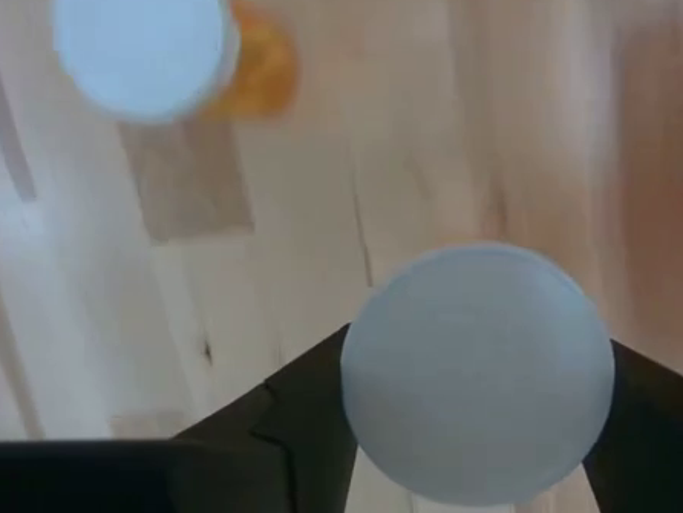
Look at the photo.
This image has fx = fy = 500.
> Would the jaws have to travel up or down in the wrist-cam image to be aimed directly at the white cap at (477,284)?
up
> Give the depth of the white cap at (477,284) relative to the camera. [cm]
7.6
> How far are the pincers' tips from the pill bottle at (477,371)? [cm]
3.2
